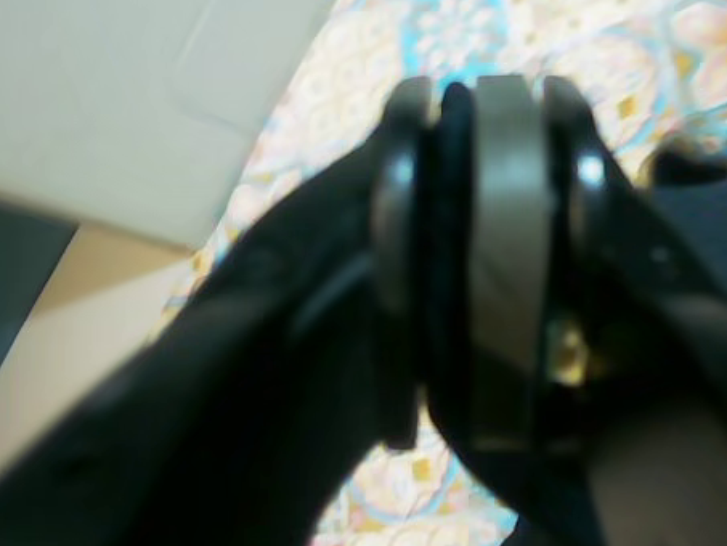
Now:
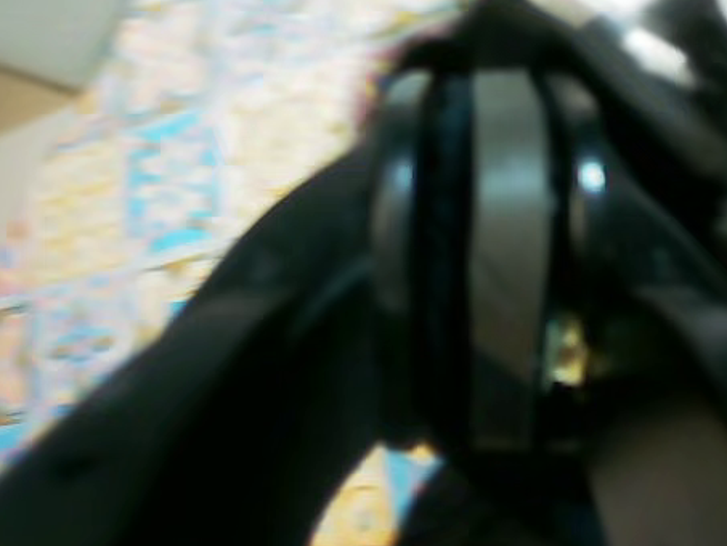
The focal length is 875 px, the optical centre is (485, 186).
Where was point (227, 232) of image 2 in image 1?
hidden
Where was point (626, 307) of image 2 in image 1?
on the gripper
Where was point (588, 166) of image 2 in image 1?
on the gripper
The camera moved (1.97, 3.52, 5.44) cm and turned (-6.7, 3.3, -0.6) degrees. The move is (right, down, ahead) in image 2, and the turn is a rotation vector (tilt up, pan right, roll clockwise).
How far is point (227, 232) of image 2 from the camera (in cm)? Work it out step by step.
Match in image 1: hidden, so can't triangulate
Depth ≈ 52.2 cm
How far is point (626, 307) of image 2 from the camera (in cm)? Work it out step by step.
Match in image 1: it moves with the camera, so can't triangulate
Depth ≈ 8.6 cm
